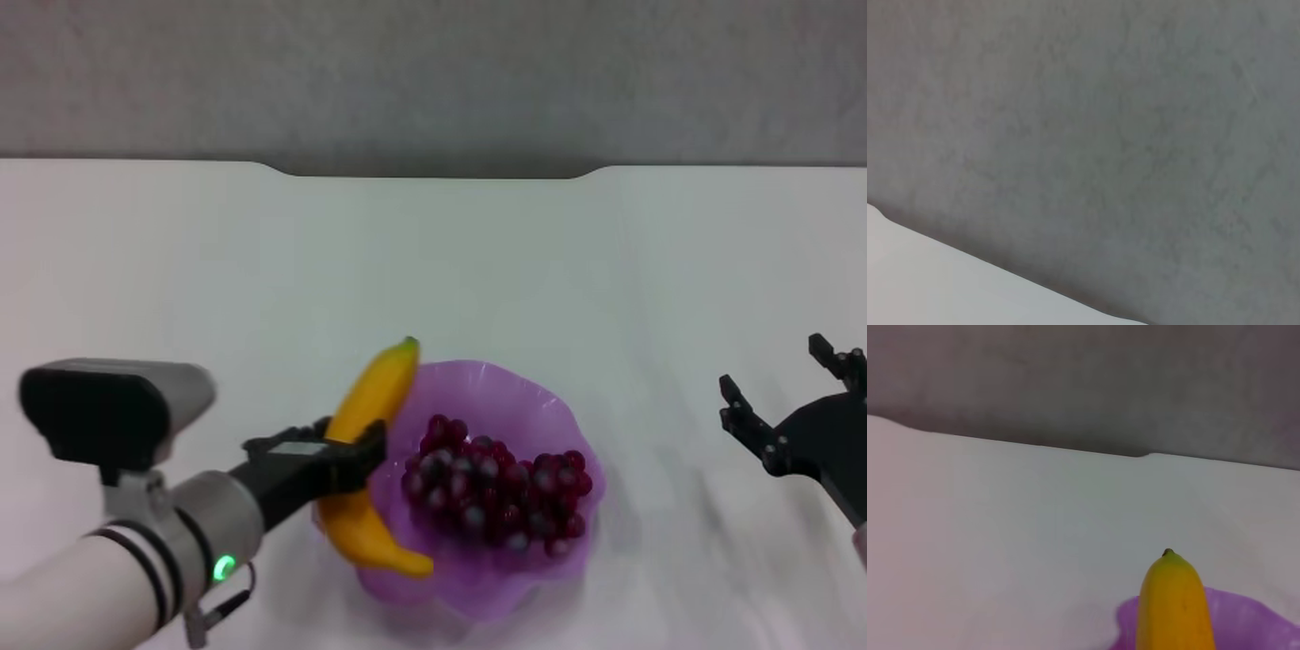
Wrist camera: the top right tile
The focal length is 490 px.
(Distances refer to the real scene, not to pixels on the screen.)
dist point (1161, 163) to point (1112, 3)?
roughly 19.5 cm
dist point (983, 256) to point (887, 136)?
roughly 21.3 cm
dist point (871, 239) to point (1113, 171)?
roughly 29.2 cm
What's the camera's distance to point (1113, 171)?
roughly 57.8 cm
What's the camera's distance to point (1112, 3)?
roughly 57.2 cm
Point (887, 136) vs point (1161, 163): is the first one farther from the camera? True or false?
true
I'd like the distance from the camera to point (1014, 128).
roughly 61.6 cm
